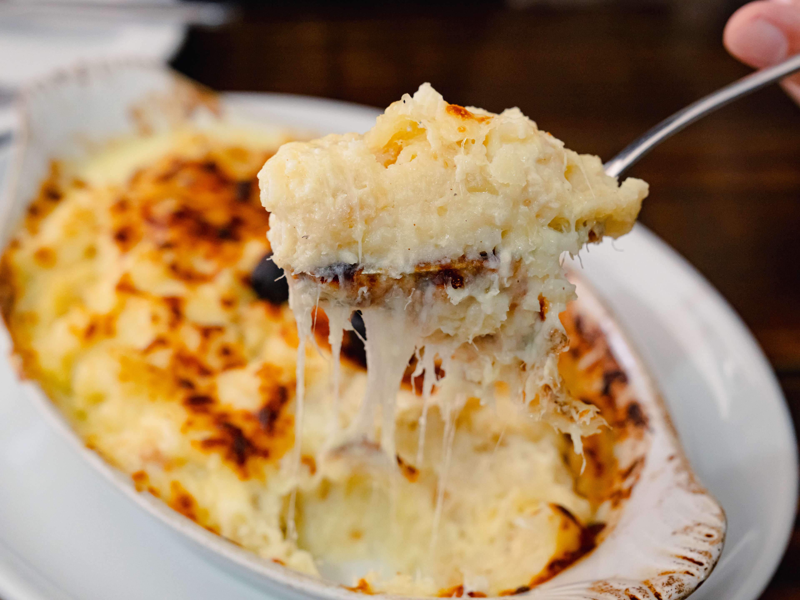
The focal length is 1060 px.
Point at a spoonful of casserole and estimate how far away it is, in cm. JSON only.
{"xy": [445, 254], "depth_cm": 19.1}
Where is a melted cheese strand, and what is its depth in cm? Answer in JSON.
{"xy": [298, 409], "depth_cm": 21.6}
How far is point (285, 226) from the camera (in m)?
0.190
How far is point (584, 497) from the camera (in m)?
0.233
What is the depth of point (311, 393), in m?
0.236
